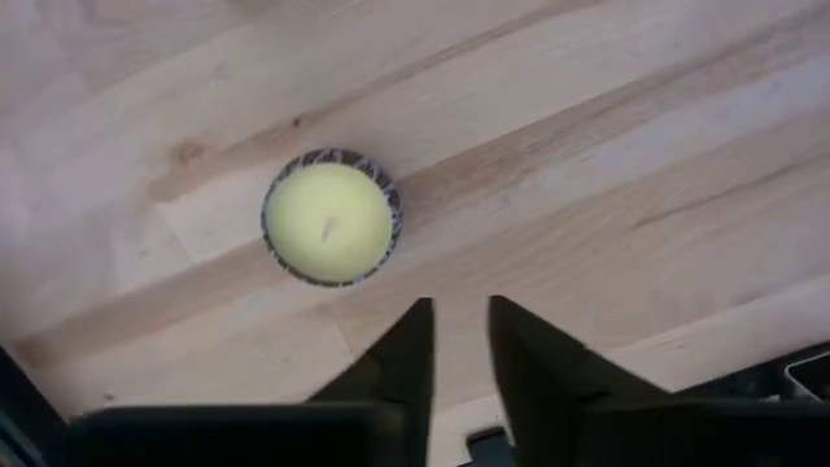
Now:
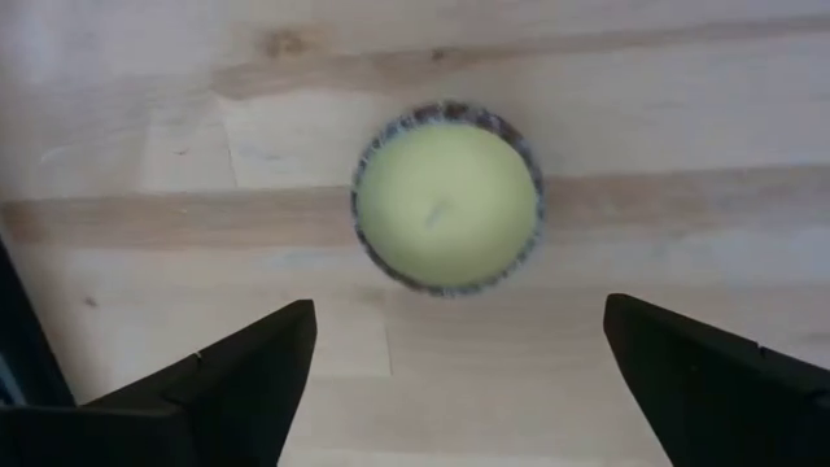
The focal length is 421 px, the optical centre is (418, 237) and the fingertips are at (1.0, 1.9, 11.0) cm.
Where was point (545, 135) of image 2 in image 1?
[393, 148]
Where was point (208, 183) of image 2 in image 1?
[170, 269]
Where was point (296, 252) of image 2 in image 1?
[253, 297]
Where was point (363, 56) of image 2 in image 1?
[247, 140]
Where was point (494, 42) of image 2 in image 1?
[331, 99]
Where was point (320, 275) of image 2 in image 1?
[278, 308]
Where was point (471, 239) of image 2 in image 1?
[358, 238]
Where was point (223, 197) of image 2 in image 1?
[184, 275]
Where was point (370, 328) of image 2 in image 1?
[329, 335]
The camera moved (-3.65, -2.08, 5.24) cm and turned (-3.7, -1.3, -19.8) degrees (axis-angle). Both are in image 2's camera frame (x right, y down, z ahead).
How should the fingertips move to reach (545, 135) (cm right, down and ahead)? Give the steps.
In image 1: (393, 148)
Lens distortion: small
Corrected for the turn = (393, 148) rotated by (3.7, 1.3, 19.8) degrees = (439, 118)
Parallax in x = 439 - 545 = -106 px
Pixels from centre = 439 - 418 = 21 px
Depth = (focal length * move right - pixels from centre * move ahead) / parallax = (421 * (-3.65) - 21 * 5.24) / (-106) = (-1536.65 - 110.04) / (-106) = -1646.69 / (-106) = 15.5 cm
Right of the camera = (x - centre x) * depth / focal length = (545 - 418) * 15.5 / 421 = 4.7 cm
Down from the camera = (y - centre y) * depth / focal length = (135 - 237) * 15.5 / 421 = -3.8 cm
Offset = (right, down, depth) - fingertips = (4.7, -3.8, 15.5) - (1.0, 1.9, 11.0) = (3.7, -5.7, 4.5) cm
Between the fingers? no
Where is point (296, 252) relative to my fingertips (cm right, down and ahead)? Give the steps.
In image 1: (253, 297)
Lens distortion: small
Corrected for the turn = (253, 297) rotated by (3.7, 1.3, 19.8) degrees = (258, 213)
Parallax in y = 213 - 252 = -39 px
Pixels from centre = 213 - 237 = -24 px
Depth = (focal length * move down - pixels from centre * move ahead) / parallax = (421 * (-2.08) - (-24) * 5.24) / (-39) = (-875.68 - (-125.76)) / (-39) = -749.92 / (-39) = 19.2 cm
Right of the camera = (x - centre x) * depth / focal length = (296 - 418) * 19.2 / 421 = -5.6 cm
Down from the camera = (y - centre y) * depth / focal length = (252 - 237) * 19.2 / 421 = 0.7 cm
Offset = (right, down, depth) - fingertips = (-5.6, 0.7, 19.2) - (1.0, 1.9, 11.0) = (-6.6, -1.2, 8.2) cm
Between the fingers? no
